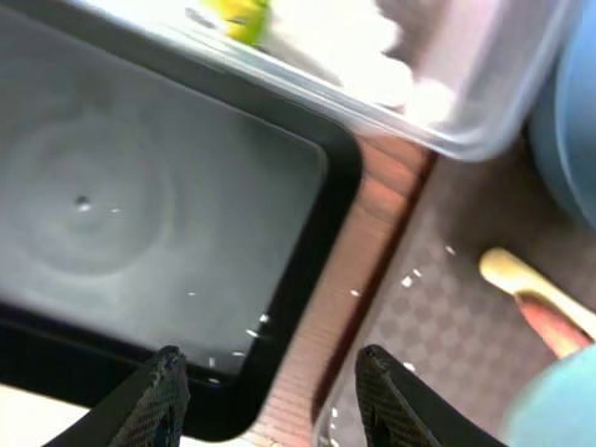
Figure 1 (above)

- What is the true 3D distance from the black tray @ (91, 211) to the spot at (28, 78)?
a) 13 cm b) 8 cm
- b
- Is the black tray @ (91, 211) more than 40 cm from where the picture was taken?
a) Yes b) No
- b
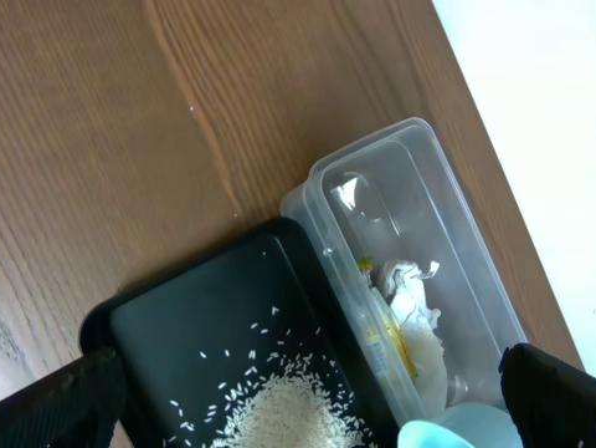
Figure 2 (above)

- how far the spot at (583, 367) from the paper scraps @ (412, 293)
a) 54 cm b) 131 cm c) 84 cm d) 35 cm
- d
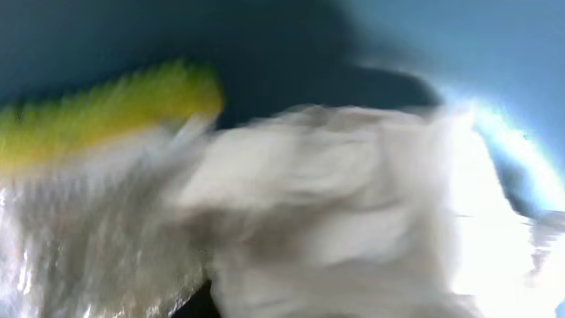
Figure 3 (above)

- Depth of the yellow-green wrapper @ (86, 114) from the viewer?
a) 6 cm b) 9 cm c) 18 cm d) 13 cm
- b
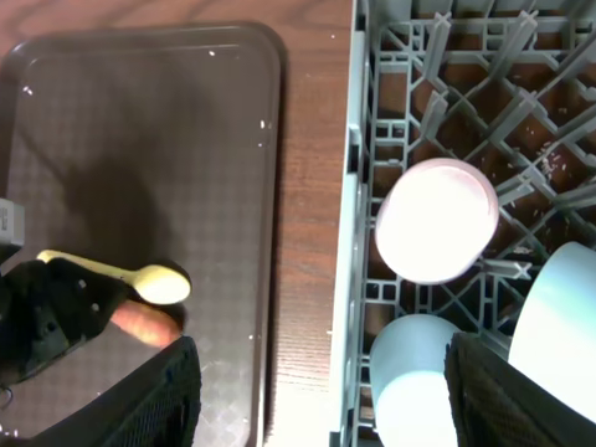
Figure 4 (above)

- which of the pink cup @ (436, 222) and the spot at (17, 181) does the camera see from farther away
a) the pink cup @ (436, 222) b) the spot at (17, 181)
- b
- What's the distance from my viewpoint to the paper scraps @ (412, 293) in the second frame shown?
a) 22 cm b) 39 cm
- b
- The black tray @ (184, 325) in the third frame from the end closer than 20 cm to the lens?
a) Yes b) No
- b
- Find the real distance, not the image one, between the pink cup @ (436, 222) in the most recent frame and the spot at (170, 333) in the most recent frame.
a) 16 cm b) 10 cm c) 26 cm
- c
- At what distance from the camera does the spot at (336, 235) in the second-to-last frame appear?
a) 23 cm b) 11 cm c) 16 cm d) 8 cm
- d
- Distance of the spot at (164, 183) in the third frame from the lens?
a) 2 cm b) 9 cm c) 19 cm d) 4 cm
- b
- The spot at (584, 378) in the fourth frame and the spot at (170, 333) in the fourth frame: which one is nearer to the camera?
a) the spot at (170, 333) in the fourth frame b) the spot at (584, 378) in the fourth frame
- b
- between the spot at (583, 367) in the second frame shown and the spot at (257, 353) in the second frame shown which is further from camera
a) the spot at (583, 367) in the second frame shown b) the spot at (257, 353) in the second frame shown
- a
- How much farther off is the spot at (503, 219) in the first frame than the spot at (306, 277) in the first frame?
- 4 cm.
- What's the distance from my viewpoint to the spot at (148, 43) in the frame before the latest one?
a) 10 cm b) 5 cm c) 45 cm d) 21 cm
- a
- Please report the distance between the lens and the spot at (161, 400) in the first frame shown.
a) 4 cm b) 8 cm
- b
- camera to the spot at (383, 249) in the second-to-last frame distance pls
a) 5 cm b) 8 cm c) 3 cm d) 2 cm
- b
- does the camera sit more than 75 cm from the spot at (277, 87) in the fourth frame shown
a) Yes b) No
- b
